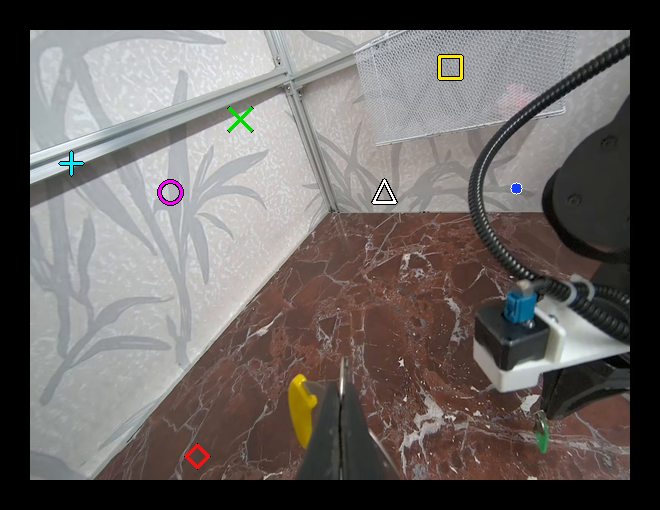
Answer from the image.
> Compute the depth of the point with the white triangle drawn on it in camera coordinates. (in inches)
30.9 inches
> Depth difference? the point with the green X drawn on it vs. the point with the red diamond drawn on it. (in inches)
9.4 inches
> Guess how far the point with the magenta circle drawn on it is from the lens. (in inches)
20.4 inches
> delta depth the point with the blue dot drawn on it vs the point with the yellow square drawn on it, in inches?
3.6 inches
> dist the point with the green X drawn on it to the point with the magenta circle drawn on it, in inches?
9.6 inches
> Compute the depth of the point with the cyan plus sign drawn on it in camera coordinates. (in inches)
15.1 inches
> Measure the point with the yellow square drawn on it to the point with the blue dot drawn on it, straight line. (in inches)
11.9 inches
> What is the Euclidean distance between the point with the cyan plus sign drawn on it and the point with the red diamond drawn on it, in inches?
17.4 inches
